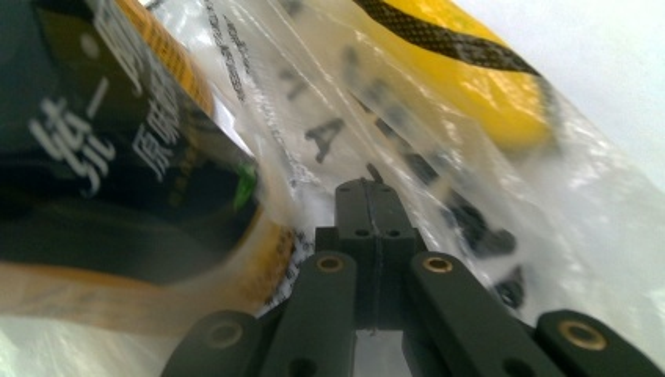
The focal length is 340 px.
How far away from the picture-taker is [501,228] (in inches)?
5.11

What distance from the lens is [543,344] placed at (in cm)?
5.6

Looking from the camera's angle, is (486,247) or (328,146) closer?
(486,247)

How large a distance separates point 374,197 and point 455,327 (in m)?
0.05

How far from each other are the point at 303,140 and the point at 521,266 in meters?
0.10

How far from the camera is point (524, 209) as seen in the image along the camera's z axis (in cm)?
13.0

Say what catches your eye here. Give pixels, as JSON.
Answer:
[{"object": "bottle", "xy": [118, 157]}, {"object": "printed bag", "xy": [377, 101]}]

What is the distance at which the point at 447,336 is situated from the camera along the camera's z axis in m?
0.06

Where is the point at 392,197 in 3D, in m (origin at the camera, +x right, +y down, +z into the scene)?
(0.019, 0.002, 0.102)

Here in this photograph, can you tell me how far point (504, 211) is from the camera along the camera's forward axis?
13.1cm

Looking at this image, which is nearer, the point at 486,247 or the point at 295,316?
the point at 295,316

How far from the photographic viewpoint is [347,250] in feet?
0.27

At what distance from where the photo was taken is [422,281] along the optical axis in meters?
0.07

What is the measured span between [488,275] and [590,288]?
0.112ft

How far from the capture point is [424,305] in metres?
0.06

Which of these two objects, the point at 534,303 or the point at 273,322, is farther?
the point at 534,303

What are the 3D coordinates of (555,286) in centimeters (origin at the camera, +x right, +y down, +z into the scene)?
(8.2, 3.5, 12.2)
